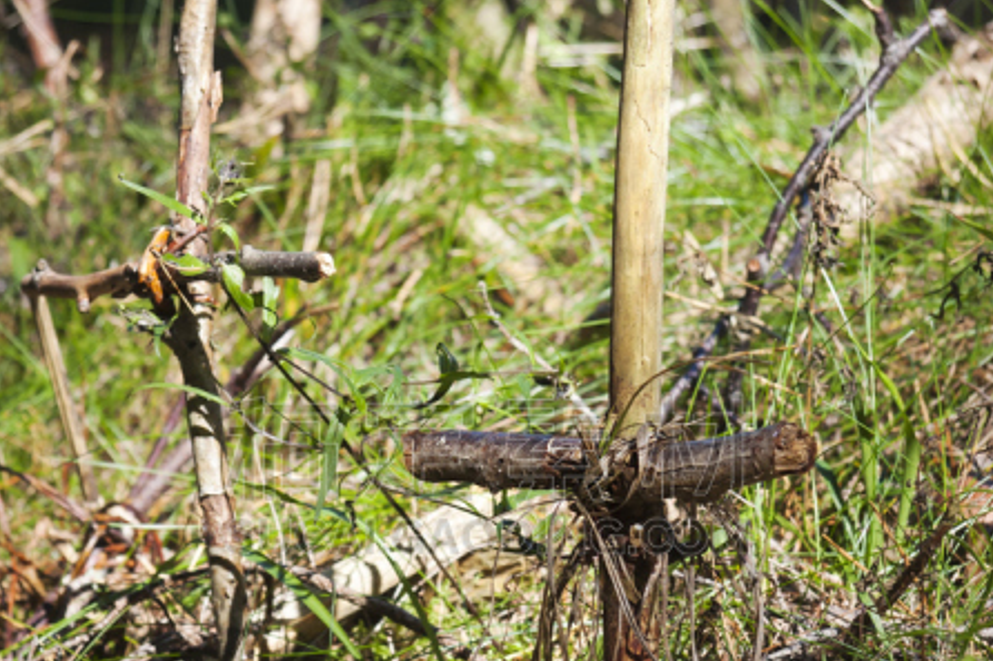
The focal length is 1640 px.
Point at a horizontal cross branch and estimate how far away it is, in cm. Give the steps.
Position in the image: (613, 466)
Endpoints: (404, 457), (813, 461)
Size in the image = sqrt((813 - 404)^2 + (461 - 457)^2) = 409 px
Real size: about 15.3 cm
Depth = focal length * real size / size in the image = 1640 * 15.3 / 409 = 61.3 cm
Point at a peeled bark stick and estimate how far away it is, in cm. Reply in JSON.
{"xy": [628, 415], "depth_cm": 63.3}
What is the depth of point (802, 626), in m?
0.756
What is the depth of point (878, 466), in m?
0.811
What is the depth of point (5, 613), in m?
0.890
